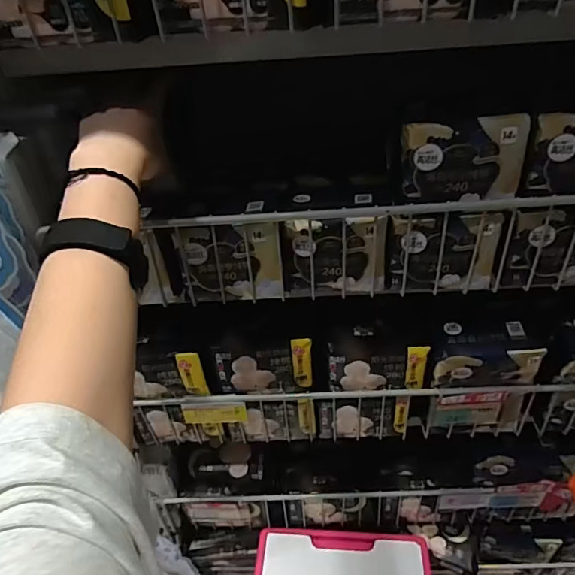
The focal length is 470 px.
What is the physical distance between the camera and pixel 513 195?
42.2cm

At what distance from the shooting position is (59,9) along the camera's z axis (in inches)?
13.05

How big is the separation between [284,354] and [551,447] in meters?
0.450

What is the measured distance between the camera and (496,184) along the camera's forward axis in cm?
41.6

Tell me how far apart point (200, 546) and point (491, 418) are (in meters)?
0.564

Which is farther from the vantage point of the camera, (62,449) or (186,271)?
(186,271)

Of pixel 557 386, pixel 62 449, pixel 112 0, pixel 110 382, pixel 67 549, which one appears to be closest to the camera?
pixel 67 549

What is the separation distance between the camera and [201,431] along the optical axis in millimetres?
649

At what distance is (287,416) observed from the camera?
24.31 inches

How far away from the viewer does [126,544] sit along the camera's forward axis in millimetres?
215

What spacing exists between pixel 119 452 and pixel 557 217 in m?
0.418

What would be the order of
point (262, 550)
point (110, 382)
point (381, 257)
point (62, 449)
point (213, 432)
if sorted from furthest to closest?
point (262, 550) > point (213, 432) > point (381, 257) > point (110, 382) > point (62, 449)

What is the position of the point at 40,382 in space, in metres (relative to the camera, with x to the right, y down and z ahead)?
(-0.128, 0.049, 0.245)

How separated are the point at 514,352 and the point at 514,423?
159 millimetres

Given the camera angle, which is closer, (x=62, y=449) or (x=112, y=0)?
(x=62, y=449)

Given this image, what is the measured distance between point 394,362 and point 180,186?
0.316 metres

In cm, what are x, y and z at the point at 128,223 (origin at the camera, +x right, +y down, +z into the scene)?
(-11.5, -4.6, 33.9)

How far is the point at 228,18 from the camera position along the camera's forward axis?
34.0cm

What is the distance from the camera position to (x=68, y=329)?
0.857 feet

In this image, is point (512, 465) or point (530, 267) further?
point (512, 465)

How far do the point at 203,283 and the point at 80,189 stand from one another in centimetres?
17.7

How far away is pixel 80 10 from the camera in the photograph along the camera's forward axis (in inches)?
13.06

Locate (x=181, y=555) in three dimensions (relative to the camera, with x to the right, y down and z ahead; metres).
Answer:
(-0.188, 0.475, 0.842)
